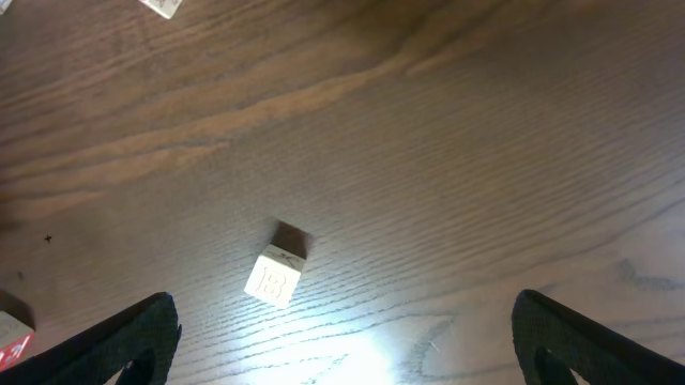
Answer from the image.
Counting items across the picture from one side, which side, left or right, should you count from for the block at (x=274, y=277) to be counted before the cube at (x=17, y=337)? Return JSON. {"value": "right"}
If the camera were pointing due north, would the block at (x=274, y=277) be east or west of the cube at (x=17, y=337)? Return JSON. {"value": "east"}
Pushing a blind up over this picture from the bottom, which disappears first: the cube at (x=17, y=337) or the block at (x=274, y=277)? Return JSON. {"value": "the cube"}
